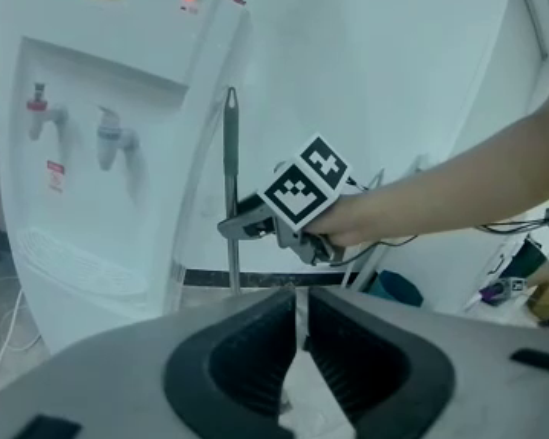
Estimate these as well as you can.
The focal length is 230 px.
Q1. What is the distance between point <155, 240> and point <268, 195>, measured point to point in centimeters?
A1. 17.2

Q2. What is the distance between point <246, 17> and point <115, 240>, measured point to point in centimeters?
A2. 34.9

Q3. What is the distance between point <127, 178> and point <465, 274>, measured point to point in centimeters?
A3. 125.3

Q4. Please tell me the depth of point <115, 240> as seen from the camera. I need it in centimeters.
A4. 32.2

Q5. What's the distance to point <465, 274> from the camera position in centimeters?
A5. 86.9

Q6. Out of point <363, 106> and point <155, 240>, which is closer in?
A6. point <155, 240>

